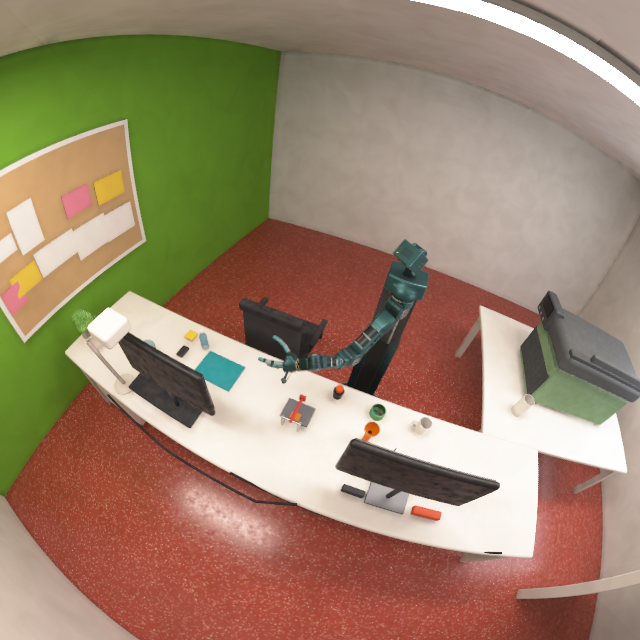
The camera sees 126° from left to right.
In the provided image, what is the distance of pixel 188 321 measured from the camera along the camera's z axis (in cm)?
211.0

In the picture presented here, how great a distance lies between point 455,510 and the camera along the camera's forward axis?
1.326m

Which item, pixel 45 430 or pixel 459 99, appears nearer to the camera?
pixel 45 430

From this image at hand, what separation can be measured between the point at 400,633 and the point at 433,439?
1.630 meters

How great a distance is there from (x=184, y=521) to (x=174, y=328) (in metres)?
1.517

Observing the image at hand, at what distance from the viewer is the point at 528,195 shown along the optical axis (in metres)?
3.135

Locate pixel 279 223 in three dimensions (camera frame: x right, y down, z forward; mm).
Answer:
(-724, -1725, 4971)

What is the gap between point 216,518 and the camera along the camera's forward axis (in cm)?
174.9

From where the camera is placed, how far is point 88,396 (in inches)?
86.86

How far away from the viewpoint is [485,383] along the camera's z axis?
2.055m

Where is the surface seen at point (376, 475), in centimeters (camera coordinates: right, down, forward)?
(25.6, 70.4, 117.1)

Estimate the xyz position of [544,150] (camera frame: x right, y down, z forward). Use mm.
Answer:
(3040, -2296, 2625)

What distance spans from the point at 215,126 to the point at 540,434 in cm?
451.6

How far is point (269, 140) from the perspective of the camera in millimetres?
3972

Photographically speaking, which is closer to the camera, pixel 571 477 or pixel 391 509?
pixel 391 509

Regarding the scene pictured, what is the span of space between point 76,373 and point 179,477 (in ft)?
4.870

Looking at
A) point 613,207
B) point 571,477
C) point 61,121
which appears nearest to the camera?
point 61,121

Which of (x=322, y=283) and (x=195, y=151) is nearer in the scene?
(x=195, y=151)

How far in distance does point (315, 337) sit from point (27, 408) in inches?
107.89

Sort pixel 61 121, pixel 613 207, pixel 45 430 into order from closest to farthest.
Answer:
pixel 61 121 < pixel 45 430 < pixel 613 207

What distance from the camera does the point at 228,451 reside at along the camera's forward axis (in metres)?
1.472

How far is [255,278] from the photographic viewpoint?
148.84 inches

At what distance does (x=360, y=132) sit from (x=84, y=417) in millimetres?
4862
